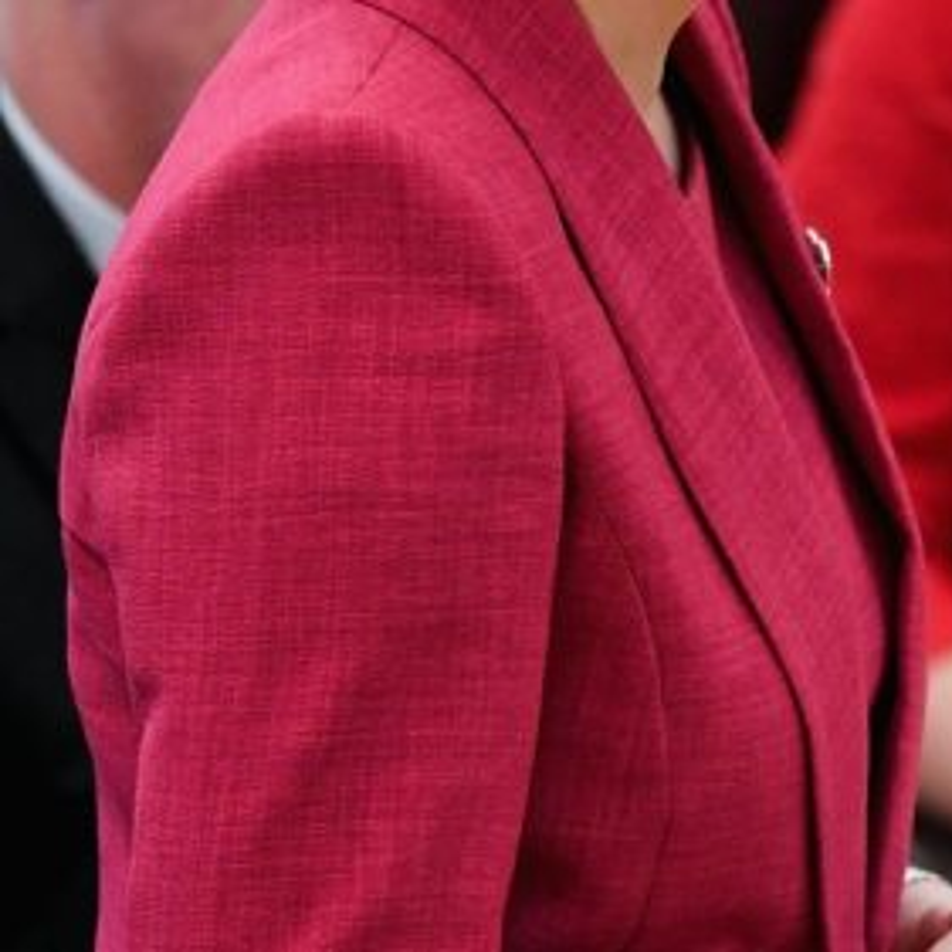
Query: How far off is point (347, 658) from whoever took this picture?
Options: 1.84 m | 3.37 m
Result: 1.84 m
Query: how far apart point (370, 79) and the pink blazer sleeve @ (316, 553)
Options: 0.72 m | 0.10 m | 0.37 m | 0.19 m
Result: 0.19 m
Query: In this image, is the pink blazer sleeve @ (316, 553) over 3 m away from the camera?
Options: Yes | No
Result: No
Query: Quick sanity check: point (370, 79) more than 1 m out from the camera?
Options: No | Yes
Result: Yes
